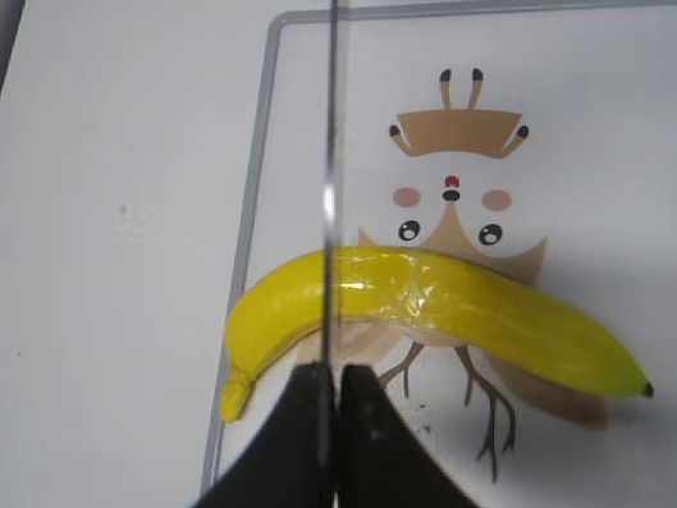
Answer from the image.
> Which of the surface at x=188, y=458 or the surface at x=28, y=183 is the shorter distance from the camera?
the surface at x=188, y=458
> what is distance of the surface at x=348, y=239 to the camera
approx. 11.9 inches
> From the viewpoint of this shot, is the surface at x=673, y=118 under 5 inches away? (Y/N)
N
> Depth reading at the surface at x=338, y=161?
approx. 12.4 inches
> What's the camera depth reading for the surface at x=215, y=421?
approx. 12.1 inches
